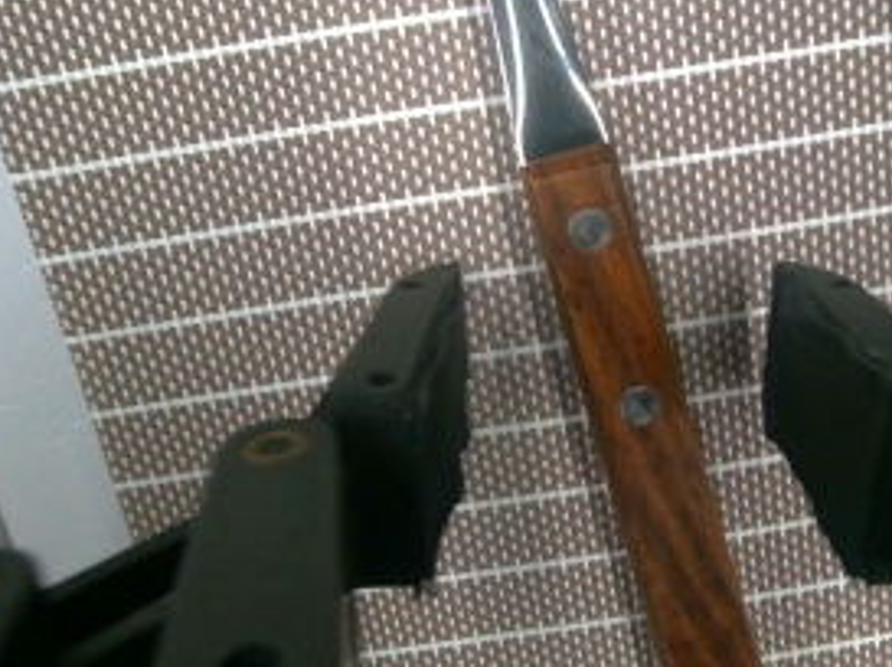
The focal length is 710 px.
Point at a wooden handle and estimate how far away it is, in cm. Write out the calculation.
Position in the image: (606, 295)
Opposite edges: (591, 427), (686, 400)
Apparent size = √((686 - 591)² + (427 - 400)²) = 99 px
True size ≈ 1.5 cm
Distance from the camera = focal length · true size / apparent size = 710 · 1.5 / 99 = 10.8 cm
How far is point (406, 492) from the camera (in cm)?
6.7
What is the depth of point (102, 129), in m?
0.10
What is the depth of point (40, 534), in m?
0.12
